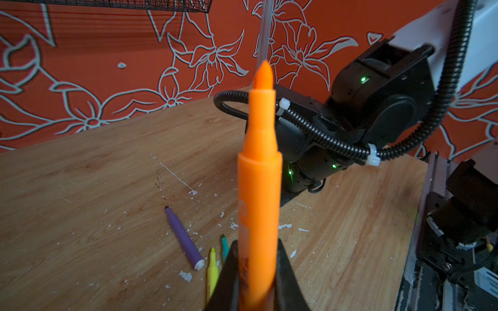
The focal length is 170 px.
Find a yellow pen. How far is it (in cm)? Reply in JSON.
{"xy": [213, 268], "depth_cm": 24.9}
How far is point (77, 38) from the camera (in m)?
0.398
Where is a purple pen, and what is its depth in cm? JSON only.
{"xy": [194, 256], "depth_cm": 25.7}
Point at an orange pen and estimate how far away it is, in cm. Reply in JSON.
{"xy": [260, 157], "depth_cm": 5.9}
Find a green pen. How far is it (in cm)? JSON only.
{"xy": [223, 239], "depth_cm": 28.2}
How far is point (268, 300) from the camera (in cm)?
7.0
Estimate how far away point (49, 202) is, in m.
0.310
